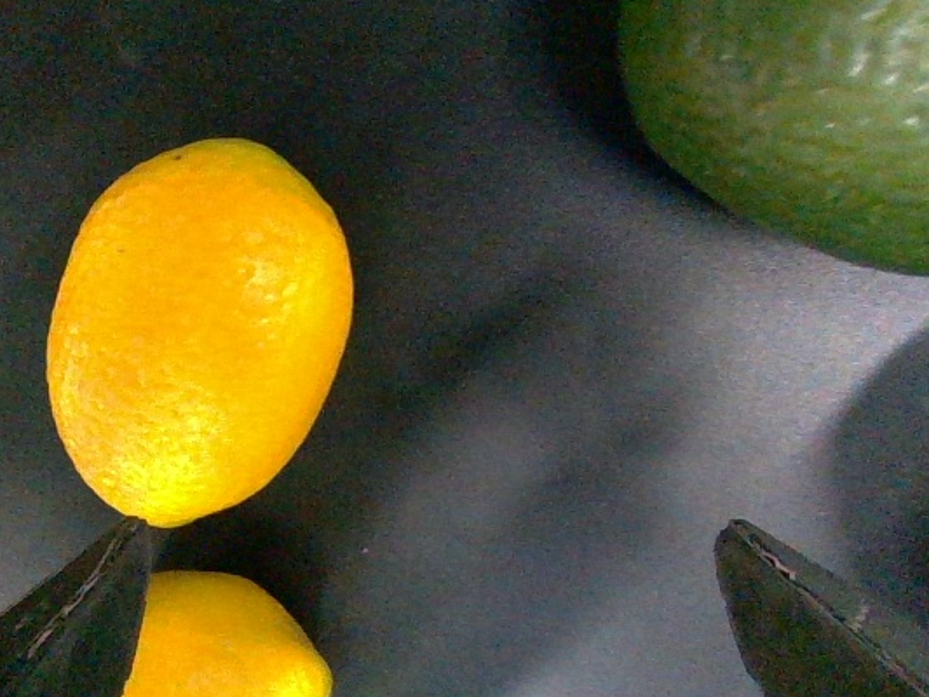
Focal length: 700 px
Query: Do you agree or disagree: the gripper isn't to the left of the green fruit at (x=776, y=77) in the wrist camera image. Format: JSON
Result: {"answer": "disagree"}
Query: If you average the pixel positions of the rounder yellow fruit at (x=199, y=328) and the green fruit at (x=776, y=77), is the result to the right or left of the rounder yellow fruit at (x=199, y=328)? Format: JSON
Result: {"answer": "right"}
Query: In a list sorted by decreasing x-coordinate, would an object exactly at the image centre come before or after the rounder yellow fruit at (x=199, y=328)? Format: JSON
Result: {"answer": "before"}
